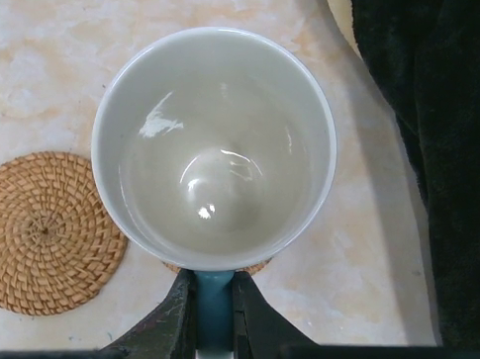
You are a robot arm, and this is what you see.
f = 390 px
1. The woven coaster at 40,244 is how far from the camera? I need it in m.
0.244
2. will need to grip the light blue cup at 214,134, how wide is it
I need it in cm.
7.7
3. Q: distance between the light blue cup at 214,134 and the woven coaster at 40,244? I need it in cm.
15.3
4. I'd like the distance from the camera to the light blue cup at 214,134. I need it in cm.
15.5
